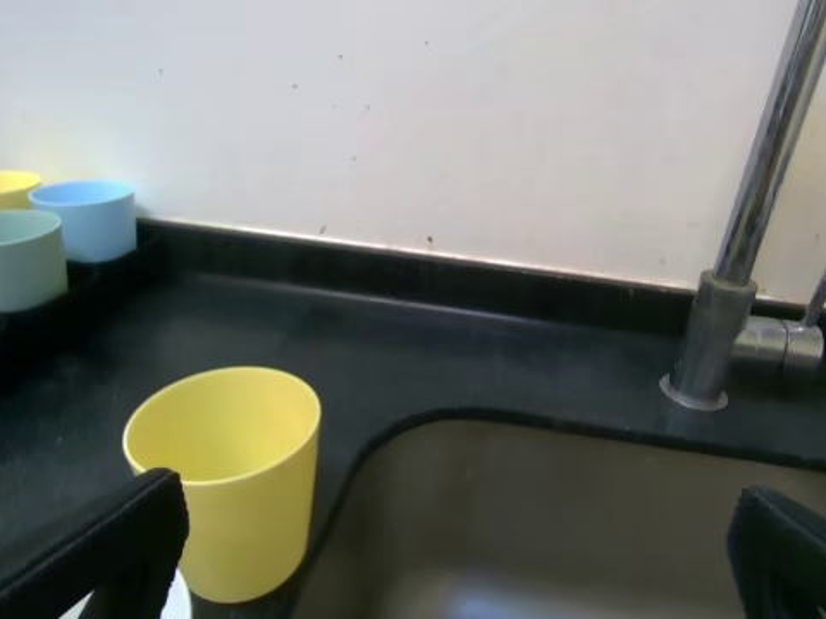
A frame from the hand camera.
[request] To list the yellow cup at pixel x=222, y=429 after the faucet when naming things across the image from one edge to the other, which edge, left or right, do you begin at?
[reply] Right.
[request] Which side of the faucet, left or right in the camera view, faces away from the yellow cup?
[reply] Right.
